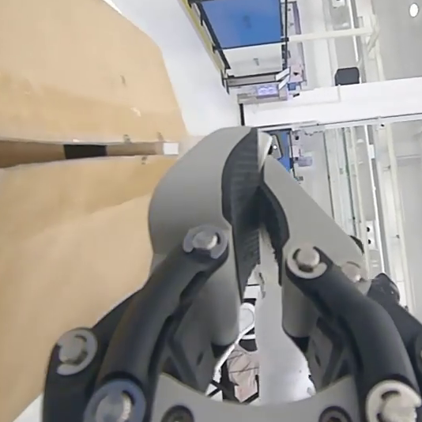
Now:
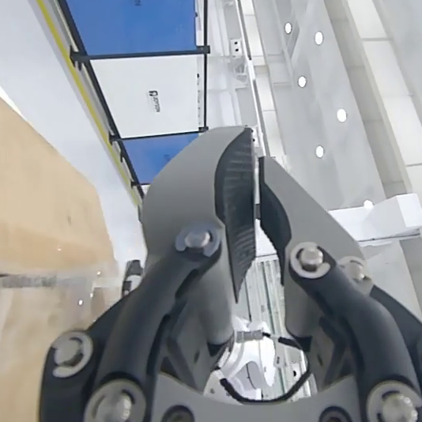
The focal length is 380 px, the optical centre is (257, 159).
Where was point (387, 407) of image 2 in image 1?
on the gripper
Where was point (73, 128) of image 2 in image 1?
out of view
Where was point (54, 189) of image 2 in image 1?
[97, 45]
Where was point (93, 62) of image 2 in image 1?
out of view
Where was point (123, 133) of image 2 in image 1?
out of view
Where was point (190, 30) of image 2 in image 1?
out of view
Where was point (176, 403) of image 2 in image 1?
on the gripper
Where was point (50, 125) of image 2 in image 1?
out of view
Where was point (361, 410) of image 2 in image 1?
on the gripper
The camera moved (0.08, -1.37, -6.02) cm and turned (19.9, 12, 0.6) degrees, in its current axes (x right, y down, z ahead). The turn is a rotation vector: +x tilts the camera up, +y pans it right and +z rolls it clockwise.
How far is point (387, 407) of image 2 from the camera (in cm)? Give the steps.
Match in image 1: it moves with the camera, so can't triangulate
Depth by eye ≈ 5.8 cm
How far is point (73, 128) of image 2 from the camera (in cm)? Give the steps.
Match in image 1: out of view, so can't triangulate
Depth by eye ≈ 294.5 cm
